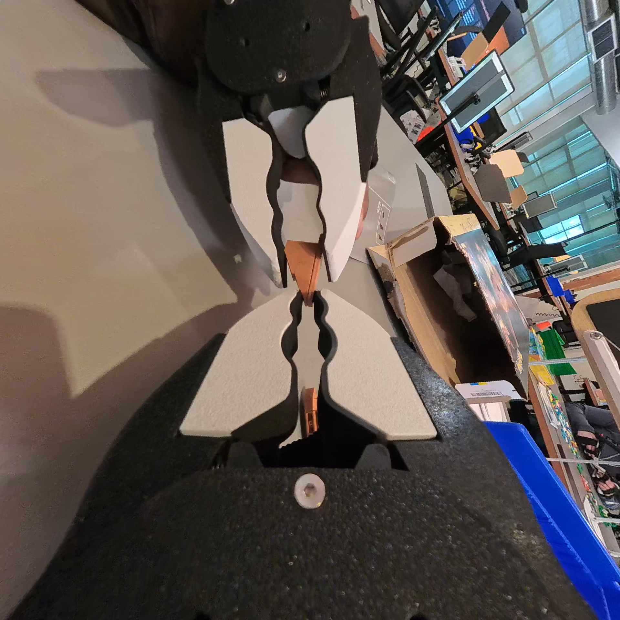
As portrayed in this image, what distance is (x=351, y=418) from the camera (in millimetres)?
67

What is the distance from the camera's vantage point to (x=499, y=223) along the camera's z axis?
349.1 cm

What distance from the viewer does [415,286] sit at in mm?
400

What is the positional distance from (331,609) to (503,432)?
0.239 meters

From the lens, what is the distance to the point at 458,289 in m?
0.468

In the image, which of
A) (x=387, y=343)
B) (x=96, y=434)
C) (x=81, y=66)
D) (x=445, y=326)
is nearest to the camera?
(x=387, y=343)

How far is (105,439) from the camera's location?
0.119m

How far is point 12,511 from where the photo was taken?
0.097 metres

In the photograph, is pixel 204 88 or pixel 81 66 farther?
pixel 81 66

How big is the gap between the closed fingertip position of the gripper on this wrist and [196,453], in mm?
98

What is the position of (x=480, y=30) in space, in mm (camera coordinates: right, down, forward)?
(1981, -3255, 3026)

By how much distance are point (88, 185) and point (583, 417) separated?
2.442 meters

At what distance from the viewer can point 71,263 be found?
13.2cm

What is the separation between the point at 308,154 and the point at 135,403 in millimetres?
155

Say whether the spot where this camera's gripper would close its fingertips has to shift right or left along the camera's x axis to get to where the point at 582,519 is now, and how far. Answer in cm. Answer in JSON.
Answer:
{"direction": "right", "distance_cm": 24.4}

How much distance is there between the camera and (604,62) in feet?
15.605

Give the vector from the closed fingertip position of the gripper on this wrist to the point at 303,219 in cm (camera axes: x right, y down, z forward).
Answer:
(-0.6, -8.7, 13.0)

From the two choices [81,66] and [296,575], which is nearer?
[296,575]

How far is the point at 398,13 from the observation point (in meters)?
3.224

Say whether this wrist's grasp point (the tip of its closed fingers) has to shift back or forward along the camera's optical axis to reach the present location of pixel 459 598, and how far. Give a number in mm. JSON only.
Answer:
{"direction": "back", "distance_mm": 106}

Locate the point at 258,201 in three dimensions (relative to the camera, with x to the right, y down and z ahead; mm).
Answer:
(-28, -59, 142)

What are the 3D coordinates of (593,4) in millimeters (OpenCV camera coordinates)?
(4615, -4972, 4236)

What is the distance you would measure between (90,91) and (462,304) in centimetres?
53.4

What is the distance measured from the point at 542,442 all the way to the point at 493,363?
1403 millimetres

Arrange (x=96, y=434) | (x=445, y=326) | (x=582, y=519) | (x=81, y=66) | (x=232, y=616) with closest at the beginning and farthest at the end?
(x=232, y=616), (x=96, y=434), (x=81, y=66), (x=582, y=519), (x=445, y=326)

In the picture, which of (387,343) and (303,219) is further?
(303,219)
